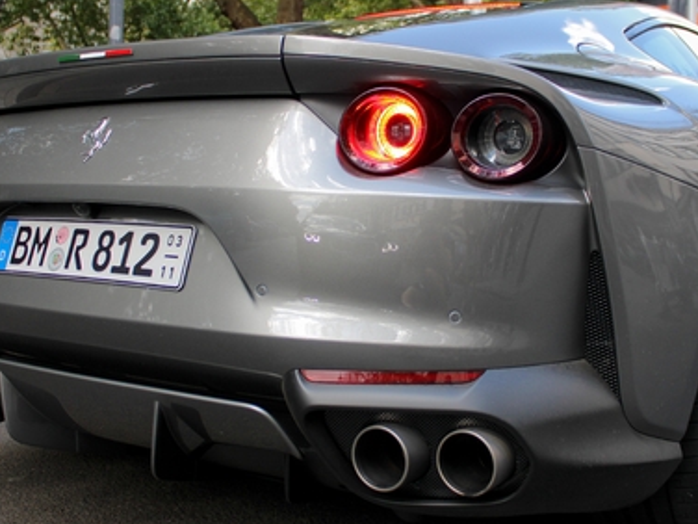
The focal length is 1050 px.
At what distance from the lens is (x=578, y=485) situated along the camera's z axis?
83.2 inches

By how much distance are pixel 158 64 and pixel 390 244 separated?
692mm

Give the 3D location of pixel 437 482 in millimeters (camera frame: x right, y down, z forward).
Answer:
(172, 428, 2046)

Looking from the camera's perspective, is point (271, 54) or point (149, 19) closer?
point (271, 54)

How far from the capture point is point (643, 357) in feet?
7.02

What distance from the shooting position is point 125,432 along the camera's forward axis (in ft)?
7.82

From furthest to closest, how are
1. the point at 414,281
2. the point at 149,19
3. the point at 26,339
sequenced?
the point at 149,19 → the point at 26,339 → the point at 414,281

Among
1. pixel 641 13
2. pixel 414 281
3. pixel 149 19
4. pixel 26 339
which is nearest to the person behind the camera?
pixel 414 281

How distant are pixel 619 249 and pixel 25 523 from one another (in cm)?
176

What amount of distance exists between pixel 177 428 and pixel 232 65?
0.78 metres

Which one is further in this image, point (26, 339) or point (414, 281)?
point (26, 339)

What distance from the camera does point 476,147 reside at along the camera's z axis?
6.84 feet

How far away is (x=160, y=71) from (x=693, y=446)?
4.78 ft

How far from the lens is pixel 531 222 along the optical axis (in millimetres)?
2005

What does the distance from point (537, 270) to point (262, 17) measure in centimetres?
3375

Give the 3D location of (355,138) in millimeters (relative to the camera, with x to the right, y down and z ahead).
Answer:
(13, -251, 2139)

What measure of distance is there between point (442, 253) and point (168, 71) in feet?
2.48

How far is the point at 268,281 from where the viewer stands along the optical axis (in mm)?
2102

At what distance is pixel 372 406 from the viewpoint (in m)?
2.00

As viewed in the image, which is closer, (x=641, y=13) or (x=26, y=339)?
(x=26, y=339)

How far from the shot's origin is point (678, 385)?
88.5 inches

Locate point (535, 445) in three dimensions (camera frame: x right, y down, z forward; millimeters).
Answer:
(356, 349, 1999)

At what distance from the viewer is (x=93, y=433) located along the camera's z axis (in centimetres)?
248
